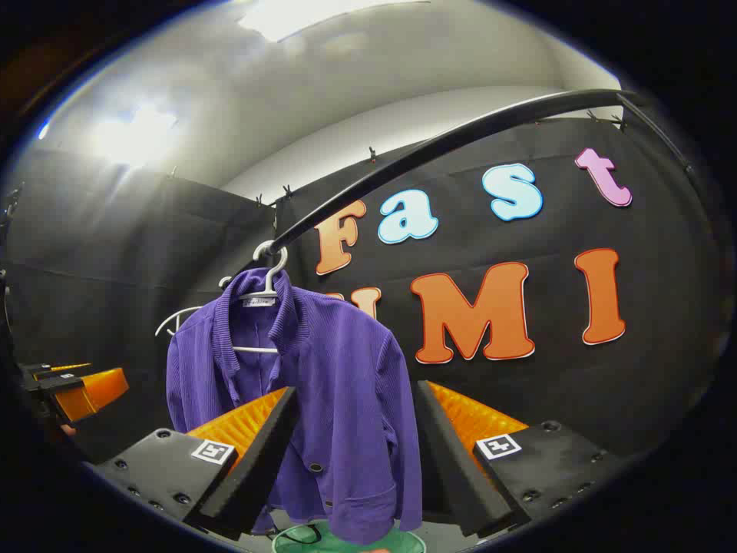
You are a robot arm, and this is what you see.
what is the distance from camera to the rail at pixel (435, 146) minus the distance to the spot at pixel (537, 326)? -44.1 centimeters
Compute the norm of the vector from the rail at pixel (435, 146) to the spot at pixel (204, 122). 257.1 centimeters
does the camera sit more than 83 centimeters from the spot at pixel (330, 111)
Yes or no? yes
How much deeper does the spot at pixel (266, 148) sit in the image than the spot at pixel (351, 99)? 49.1 centimeters
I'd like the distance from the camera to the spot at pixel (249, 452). 6.3 centimeters
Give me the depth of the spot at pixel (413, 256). 86.4 centimeters
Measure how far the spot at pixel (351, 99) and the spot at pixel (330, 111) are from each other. 24.9 centimeters
